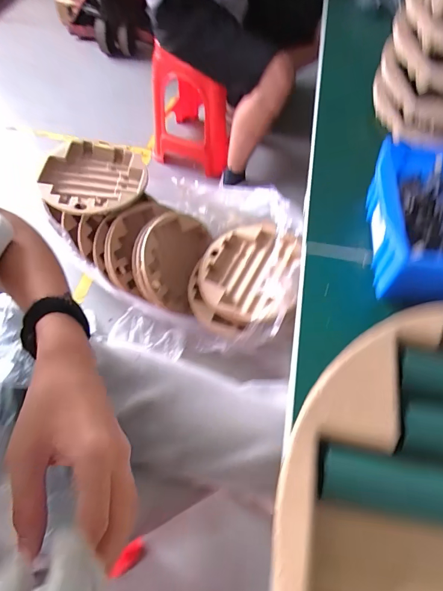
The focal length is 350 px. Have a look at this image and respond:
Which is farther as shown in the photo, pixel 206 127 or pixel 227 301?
pixel 206 127

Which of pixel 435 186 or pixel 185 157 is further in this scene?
pixel 185 157

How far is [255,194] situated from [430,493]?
1057 millimetres

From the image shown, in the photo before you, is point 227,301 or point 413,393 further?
point 227,301

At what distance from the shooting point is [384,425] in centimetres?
20.7

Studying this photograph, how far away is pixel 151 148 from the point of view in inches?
59.63

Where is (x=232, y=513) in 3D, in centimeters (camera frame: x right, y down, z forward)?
(2.8, 54.2, 86.9)

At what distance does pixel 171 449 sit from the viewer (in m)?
0.393

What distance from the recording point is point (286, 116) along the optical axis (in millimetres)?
1435

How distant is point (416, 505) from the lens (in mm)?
202

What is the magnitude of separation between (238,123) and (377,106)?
62.2 cm

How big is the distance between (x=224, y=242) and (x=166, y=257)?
18.5 cm

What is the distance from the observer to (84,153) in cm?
107.5

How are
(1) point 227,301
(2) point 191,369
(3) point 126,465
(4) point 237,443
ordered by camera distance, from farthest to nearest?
(1) point 227,301 > (2) point 191,369 > (4) point 237,443 > (3) point 126,465

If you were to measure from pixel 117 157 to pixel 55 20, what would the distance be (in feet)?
5.153

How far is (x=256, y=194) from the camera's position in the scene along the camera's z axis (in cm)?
115.7

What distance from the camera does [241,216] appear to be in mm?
1144

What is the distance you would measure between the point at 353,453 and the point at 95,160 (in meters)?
1.093

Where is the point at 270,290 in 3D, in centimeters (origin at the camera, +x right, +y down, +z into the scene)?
(12.8, -1.3, 91.0)

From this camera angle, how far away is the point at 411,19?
1.514 feet

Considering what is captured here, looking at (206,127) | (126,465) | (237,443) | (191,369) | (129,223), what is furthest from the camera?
(206,127)

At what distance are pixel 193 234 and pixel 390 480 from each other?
3.066ft

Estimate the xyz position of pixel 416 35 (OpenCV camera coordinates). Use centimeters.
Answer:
(25.6, -34.1, 45.7)
